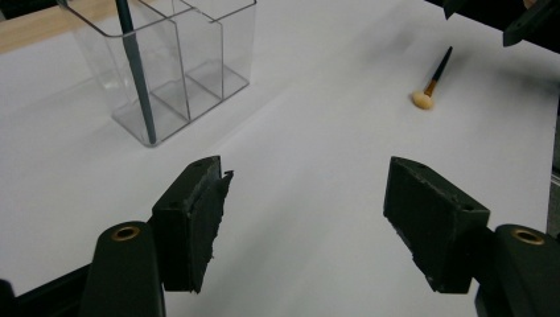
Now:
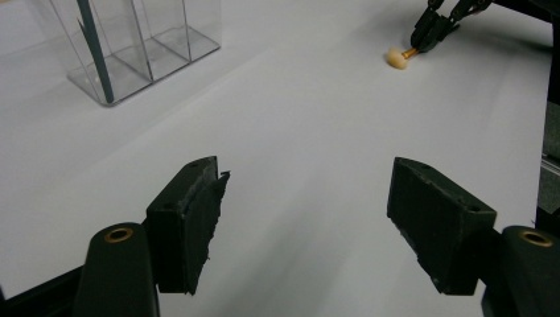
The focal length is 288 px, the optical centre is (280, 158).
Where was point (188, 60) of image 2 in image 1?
[220, 98]
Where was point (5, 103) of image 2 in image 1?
[58, 142]
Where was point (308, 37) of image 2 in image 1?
[332, 73]
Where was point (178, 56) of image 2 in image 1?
[211, 93]
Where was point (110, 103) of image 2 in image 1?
[153, 143]
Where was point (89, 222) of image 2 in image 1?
hidden
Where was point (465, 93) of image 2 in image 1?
[483, 133]
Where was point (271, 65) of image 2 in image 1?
[298, 103]
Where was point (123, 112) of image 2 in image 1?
[164, 152]
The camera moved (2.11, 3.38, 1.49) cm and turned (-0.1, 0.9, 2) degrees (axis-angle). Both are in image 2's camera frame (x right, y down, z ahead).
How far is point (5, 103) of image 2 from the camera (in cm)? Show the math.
Same point in image 1: (58, 142)
Lens distortion: small
With the camera's turn undone = (58, 142) rotated by (0.1, -0.9, -2) degrees = (50, 149)
Parallax in y = 149 - 103 = 46 px
Pixels from centre = 149 - 158 = -9 px
Depth = (focal length × move down - pixels from centre × move ahead) / parallax = (288 × 3.38 - (-9) × 1.49) / 46 = (973.44 - (-13.41)) / 46 = 986.85 / 46 = 21.5 cm
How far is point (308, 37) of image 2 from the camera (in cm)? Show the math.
Same point in image 1: (332, 73)
Lens distortion: small
With the camera's turn undone = (332, 73) rotated by (0.1, -0.9, -2) degrees = (324, 71)
Parallax in y = 71 - 37 = 34 px
Pixels from centre = 71 - 158 = -87 px
Depth = (focal length × move down - pixels from centre × move ahead) / parallax = (288 × 3.38 - (-87) × 1.49) / 34 = (973.44 - (-129.63)) / 34 = 1103.07 / 34 = 32.4 cm
